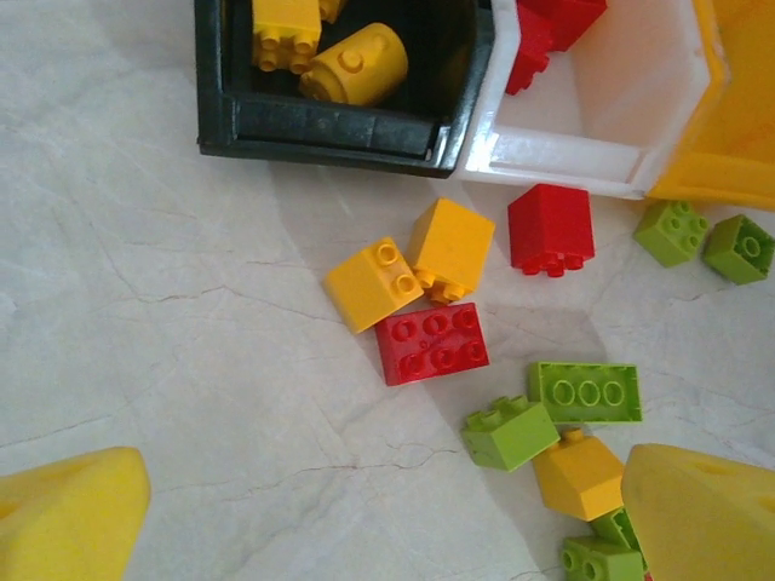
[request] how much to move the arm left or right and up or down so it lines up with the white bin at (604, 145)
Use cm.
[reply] 11.9 right, 3.2 up
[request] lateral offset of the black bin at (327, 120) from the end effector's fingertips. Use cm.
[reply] 2.4 left
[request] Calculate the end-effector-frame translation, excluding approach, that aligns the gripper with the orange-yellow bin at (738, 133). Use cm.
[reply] 25.1 right, 2.7 up
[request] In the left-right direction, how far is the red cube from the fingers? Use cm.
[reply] 8.8 right
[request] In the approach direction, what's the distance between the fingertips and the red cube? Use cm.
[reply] 16.7
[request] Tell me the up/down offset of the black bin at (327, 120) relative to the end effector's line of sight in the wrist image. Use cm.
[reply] 4.8 up
